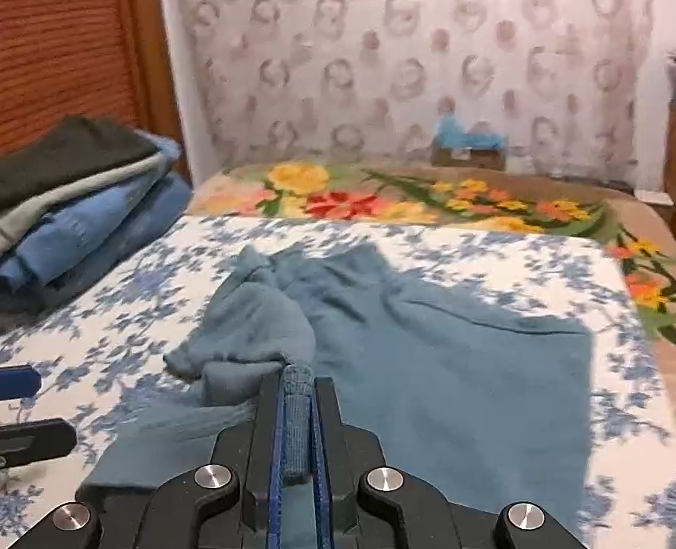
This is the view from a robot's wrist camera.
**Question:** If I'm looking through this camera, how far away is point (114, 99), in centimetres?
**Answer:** around 118.3 centimetres

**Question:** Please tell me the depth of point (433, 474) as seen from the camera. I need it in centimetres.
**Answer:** around 22.3 centimetres

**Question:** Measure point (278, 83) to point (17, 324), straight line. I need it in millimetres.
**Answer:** around 2029 millimetres

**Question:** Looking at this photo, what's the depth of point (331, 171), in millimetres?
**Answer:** around 1513 millimetres

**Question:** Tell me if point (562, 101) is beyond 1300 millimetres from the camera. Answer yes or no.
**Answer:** yes

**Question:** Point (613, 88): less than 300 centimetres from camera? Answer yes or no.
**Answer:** yes

